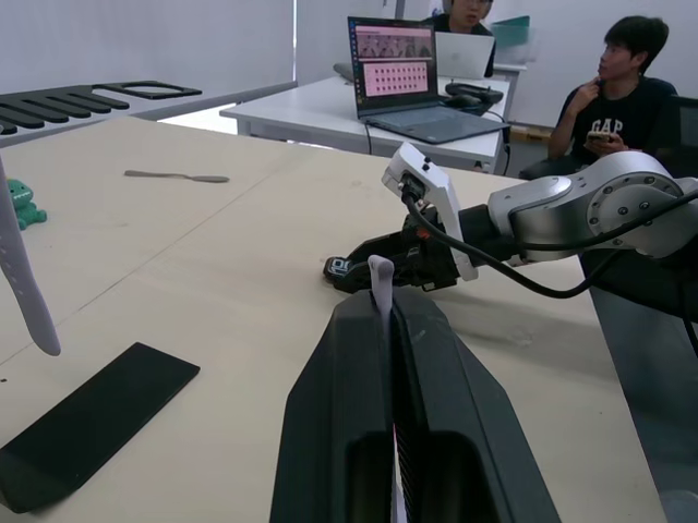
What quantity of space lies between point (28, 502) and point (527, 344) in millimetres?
326

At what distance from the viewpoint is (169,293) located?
0.363 m

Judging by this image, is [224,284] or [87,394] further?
[224,284]

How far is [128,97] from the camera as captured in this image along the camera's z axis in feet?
0.627

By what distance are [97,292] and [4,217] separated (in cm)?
22.6

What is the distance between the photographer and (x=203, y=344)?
31.3 centimetres

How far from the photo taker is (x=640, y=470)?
252 mm

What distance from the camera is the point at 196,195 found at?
537 millimetres

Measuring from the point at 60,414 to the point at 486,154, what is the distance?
36.66 inches

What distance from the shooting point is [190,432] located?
0.251 meters

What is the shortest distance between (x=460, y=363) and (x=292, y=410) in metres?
0.028

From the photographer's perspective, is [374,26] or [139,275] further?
[374,26]

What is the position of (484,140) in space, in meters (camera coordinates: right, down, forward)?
(0.342, -0.312, 1.081)

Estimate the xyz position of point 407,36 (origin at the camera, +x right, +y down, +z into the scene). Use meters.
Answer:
(0.174, -0.685, 1.282)

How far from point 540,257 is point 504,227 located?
3.5 cm

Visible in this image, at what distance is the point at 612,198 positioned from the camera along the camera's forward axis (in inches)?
11.04

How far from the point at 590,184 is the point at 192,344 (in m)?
0.302

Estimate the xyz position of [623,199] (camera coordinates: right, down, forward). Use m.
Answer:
(0.180, -0.042, 0.278)

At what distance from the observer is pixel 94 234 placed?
439 millimetres

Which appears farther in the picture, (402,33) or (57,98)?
(402,33)

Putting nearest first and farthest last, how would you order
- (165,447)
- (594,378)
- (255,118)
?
(165,447), (594,378), (255,118)

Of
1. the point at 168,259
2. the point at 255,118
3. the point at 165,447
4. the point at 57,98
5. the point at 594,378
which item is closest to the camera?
the point at 57,98

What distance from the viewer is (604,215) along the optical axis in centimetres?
28.6
